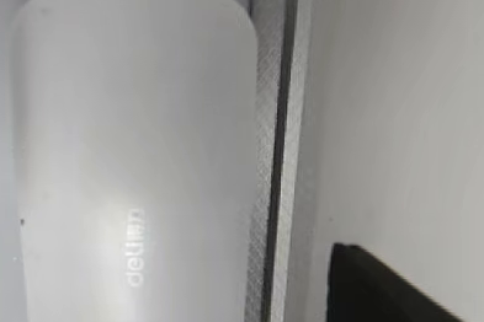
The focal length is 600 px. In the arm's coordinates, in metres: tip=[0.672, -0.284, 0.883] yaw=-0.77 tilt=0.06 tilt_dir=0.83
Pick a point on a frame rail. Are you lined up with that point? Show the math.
Frame rail: pixel (275, 198)
Where the gripper would land: (151, 190)
Offset right in the image: about 0.041 m
Offset up in the image: about -0.013 m
Image right, in the arm's axes = (cos(yaw), sin(yaw)) = (cos(-0.77), sin(-0.77)) = (0.718, -0.696)
Image up, in the arm's axes = (-sin(yaw), cos(yaw)) = (0.696, 0.718)
Move = offset right * image right + offset up * image up = 0.041 * (0.718, -0.696) + (-0.013) * (0.696, 0.718) = (0.020, -0.038) m
Target = tip + move = (0.672, -0.284) + (0.020, -0.038) = (0.692, -0.322) m
Length of the move = sqrt(0.020^2 + (-0.038)^2) = 0.043 m
Lined up (within 0.02 m)? 0.043 >= 0.02, so no
